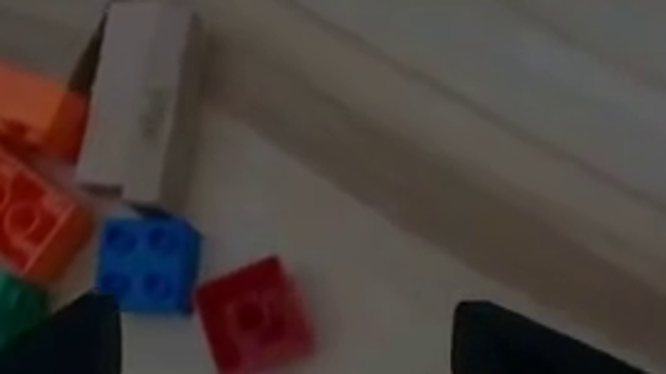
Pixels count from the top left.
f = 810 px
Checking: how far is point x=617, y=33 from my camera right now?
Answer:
297 mm
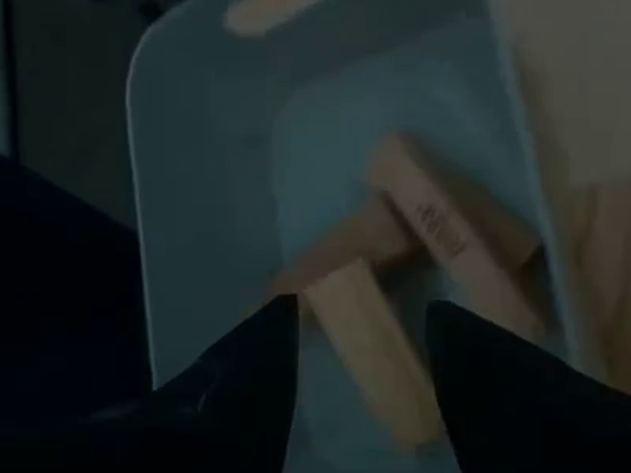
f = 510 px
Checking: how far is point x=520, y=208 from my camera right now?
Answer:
191 mm
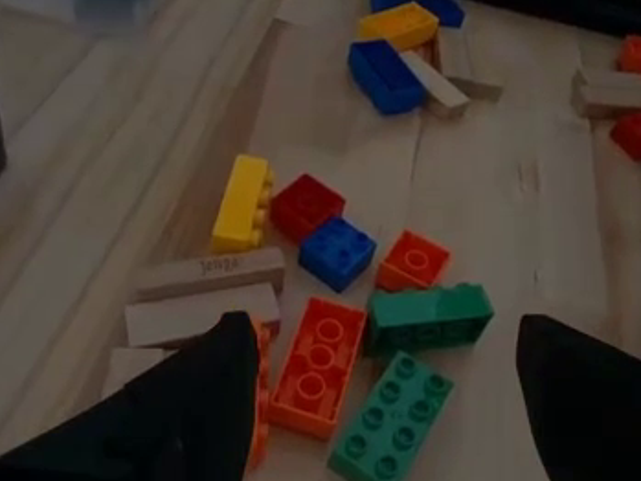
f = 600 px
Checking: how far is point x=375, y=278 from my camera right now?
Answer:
348 mm
